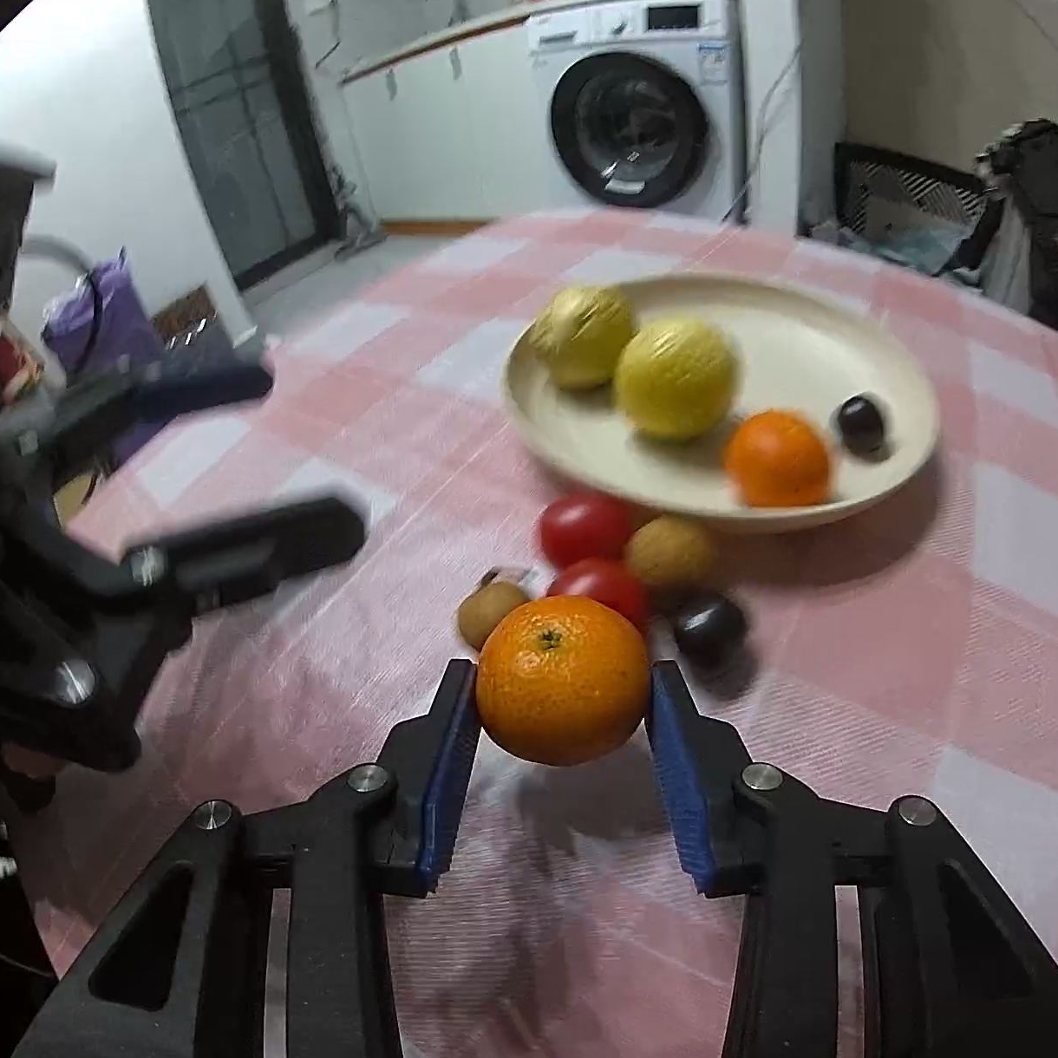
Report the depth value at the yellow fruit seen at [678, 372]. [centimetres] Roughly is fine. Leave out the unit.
19

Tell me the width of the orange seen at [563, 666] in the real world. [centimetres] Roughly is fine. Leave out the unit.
4

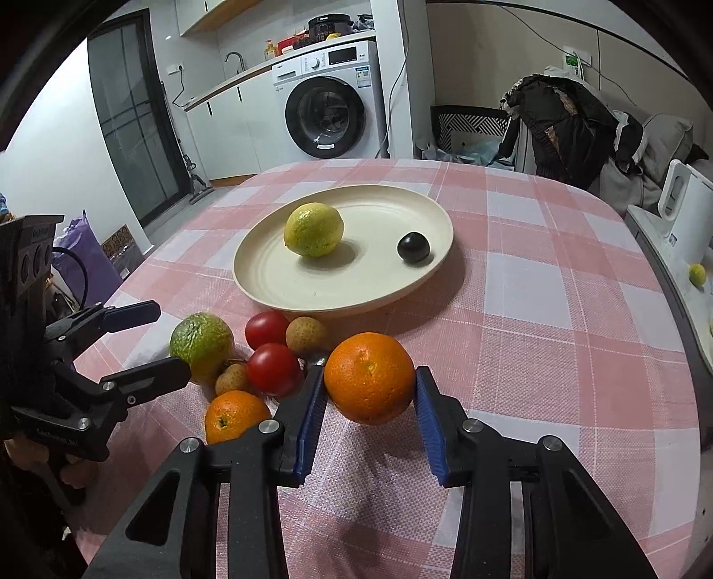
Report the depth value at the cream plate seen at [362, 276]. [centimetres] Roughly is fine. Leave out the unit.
22

